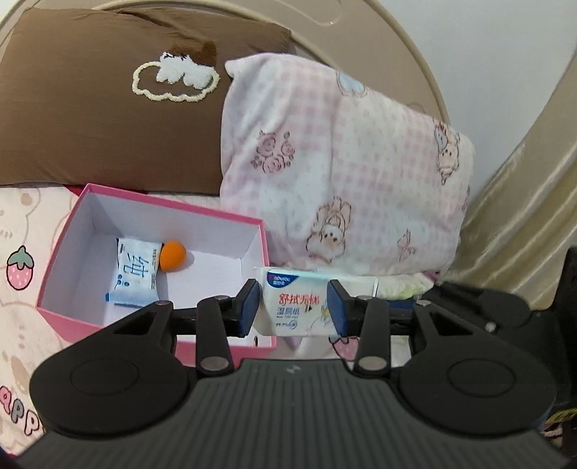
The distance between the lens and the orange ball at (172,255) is 39.5 cm.
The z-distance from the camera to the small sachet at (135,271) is 34.6 cm.
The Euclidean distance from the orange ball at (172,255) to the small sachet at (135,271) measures 6.7 cm.
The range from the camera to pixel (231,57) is 39.6 cm.
